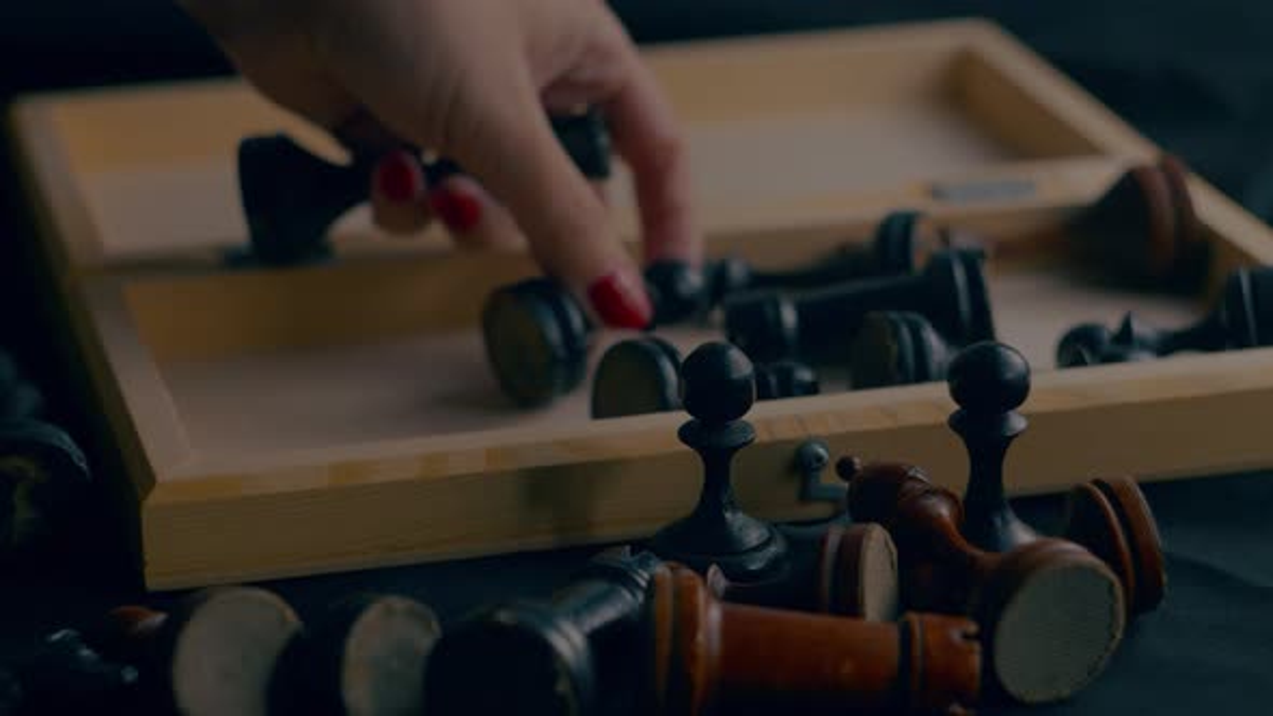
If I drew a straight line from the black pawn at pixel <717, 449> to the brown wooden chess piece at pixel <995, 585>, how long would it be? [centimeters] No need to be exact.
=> Roughly 6 cm.
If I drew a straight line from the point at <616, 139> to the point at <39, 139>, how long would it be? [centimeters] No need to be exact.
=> Roughly 15 cm.
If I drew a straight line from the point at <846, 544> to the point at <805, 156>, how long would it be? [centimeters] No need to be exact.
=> Roughly 29 cm.
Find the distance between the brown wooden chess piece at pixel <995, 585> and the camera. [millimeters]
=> Maybe 495 mm.
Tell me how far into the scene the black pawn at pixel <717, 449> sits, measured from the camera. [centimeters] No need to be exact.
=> That's 53 cm.
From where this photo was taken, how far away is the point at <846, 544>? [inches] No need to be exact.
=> Looks like 20 in.
